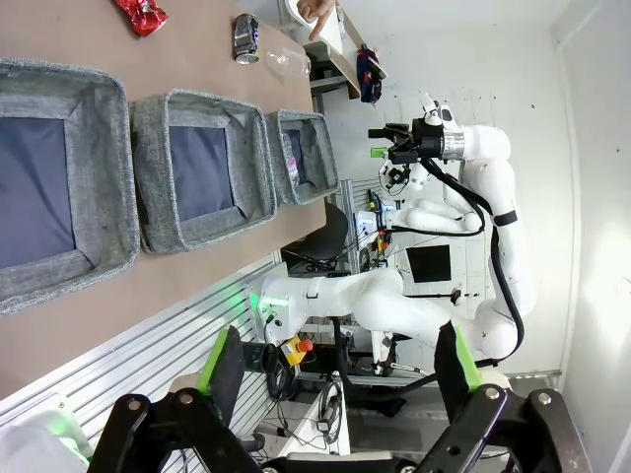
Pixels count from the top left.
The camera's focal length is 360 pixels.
Which is further into the scene, the spot at pixel 221,124 or the baskets at 148,213?
[A] the spot at pixel 221,124
[B] the baskets at 148,213
Answer:
A
Which is further into the scene, the spot at pixel 380,120 or the spot at pixel 444,106?
[A] the spot at pixel 444,106
[B] the spot at pixel 380,120
Answer:
B
Which is further into the scene, the spot at pixel 107,324 or the spot at pixel 202,329?
[A] the spot at pixel 202,329
[B] the spot at pixel 107,324
Answer:
A
Tell me the distance from the viewpoint to the spot at pixel 357,153.
[A] 362 centimeters
[B] 1459 centimeters
[C] 727 centimeters
Answer:
A
For this image, determine the depth of the spot at pixel 476,41.
[A] 916 centimeters
[B] 287 centimeters
[C] 513 centimeters
Answer:
B
how far between the baskets at 148,213 and the spot at pixel 107,324
[A] 16 centimeters
[B] 10 centimeters
[C] 25 centimeters
[D] 39 centimeters
Answer:
A
how far the spot at pixel 444,106 from the spot at pixel 476,41
[A] 442 centimeters
[B] 295 centimeters
Answer:
B
